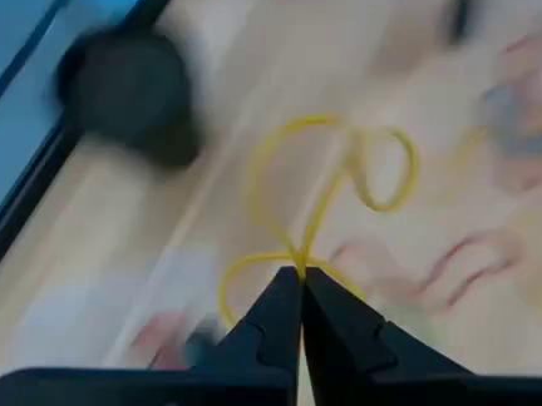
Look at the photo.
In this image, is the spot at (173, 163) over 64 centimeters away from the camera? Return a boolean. false
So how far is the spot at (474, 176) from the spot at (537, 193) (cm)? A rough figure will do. 5 centimeters
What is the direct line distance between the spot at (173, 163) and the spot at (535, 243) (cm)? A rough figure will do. 30 centimeters
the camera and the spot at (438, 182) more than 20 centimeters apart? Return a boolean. true
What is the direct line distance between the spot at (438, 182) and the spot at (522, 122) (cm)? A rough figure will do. 9 centimeters
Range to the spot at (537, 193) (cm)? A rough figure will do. 33 centimeters
